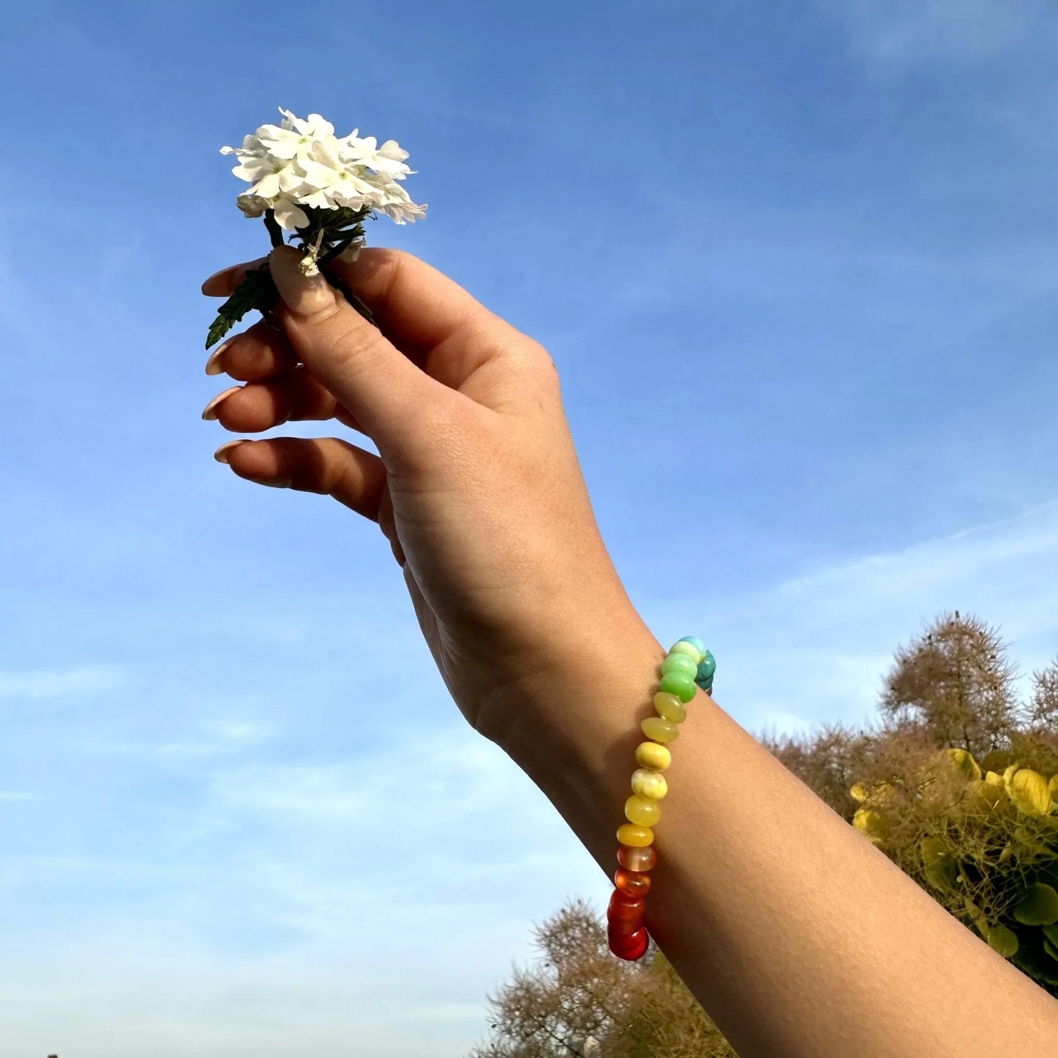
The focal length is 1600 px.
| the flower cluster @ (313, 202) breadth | 5 cm |
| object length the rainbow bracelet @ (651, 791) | 6 cm |
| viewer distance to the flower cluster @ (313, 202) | 36 cm |
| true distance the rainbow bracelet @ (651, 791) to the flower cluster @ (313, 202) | 15 cm |
